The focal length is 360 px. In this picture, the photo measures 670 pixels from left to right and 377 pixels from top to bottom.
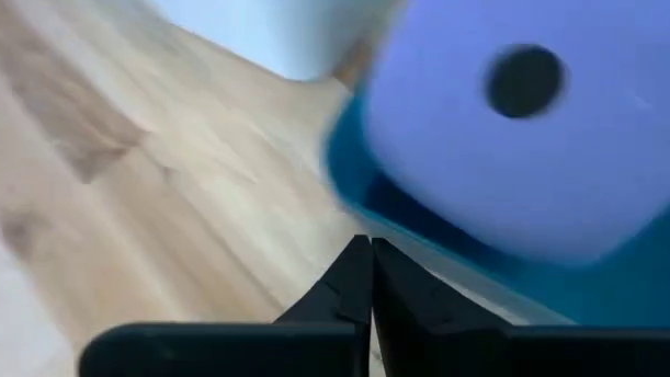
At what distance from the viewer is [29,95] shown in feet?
0.655

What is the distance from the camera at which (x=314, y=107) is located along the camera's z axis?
18.6cm

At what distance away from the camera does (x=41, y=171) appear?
18.4cm

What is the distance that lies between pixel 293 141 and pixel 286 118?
0.045 ft

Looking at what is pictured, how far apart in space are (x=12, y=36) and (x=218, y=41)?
12.6cm

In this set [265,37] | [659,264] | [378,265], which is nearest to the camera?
[378,265]

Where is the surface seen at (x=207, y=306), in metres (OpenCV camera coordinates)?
(-0.056, 0.052, 0.158)

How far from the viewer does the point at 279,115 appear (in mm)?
186

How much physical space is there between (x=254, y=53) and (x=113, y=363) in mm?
189

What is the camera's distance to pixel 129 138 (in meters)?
0.187

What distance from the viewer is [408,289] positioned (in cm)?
7.1

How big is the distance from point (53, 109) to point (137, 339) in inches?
8.60

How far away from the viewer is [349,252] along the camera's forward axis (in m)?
0.093

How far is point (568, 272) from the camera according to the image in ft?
0.501

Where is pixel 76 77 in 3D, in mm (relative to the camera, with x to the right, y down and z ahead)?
(-146, -63, 202)

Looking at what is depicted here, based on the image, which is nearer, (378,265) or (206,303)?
(378,265)

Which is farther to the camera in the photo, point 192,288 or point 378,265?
point 192,288

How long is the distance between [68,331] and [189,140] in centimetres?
10.2

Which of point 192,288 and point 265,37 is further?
point 265,37

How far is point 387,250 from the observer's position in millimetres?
95

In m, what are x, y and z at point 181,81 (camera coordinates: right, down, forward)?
(-0.084, -0.059, 0.197)

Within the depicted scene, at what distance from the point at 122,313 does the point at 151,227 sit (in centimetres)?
4.0

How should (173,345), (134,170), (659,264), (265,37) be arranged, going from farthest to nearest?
(265,37) > (134,170) > (659,264) > (173,345)
